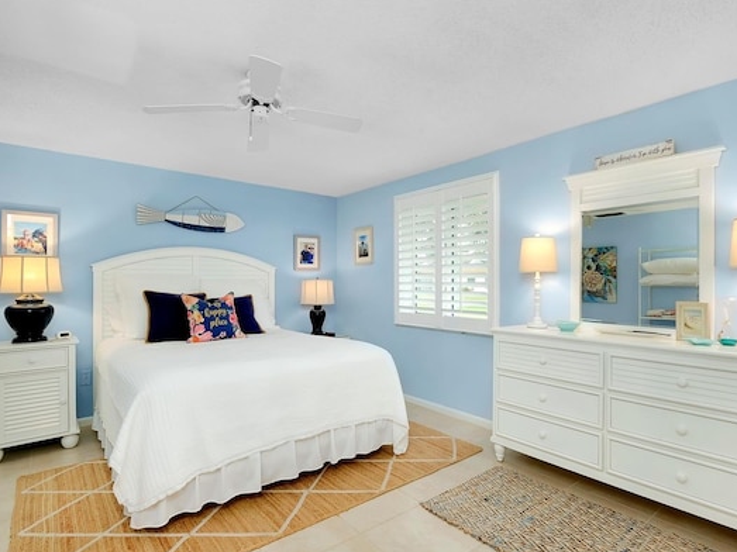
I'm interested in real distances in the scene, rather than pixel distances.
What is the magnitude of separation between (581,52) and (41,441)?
175 inches

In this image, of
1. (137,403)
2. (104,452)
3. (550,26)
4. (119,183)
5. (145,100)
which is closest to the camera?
(550,26)

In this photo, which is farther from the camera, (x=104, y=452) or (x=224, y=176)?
(x=224, y=176)

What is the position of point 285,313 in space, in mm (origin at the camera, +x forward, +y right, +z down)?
(5044, -984, 446)

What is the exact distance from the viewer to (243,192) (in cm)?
475

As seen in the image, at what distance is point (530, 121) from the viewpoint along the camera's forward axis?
115 inches

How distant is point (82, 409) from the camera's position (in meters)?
3.70

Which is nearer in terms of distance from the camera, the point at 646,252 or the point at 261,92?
the point at 261,92

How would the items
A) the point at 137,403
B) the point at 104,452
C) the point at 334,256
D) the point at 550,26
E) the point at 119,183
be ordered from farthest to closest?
the point at 334,256 > the point at 119,183 > the point at 104,452 > the point at 137,403 > the point at 550,26

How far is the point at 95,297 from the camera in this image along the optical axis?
379 cm

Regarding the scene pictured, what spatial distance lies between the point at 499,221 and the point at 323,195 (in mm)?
2571

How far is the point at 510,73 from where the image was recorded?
225 centimetres

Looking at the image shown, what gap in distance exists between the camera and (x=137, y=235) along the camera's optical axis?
408 cm

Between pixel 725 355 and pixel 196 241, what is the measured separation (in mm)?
4323

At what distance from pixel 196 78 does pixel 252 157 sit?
1.51 metres

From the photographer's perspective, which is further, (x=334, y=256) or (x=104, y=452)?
(x=334, y=256)

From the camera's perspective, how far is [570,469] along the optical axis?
2.51 m

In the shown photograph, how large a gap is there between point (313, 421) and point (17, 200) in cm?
303

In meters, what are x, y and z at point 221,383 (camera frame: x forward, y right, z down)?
(2.38, -0.82, 0.60)

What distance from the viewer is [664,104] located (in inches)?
101

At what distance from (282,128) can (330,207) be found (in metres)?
2.35

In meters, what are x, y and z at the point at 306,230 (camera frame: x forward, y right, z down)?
(5.24, -0.76, -0.57)

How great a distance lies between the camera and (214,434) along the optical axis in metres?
2.31
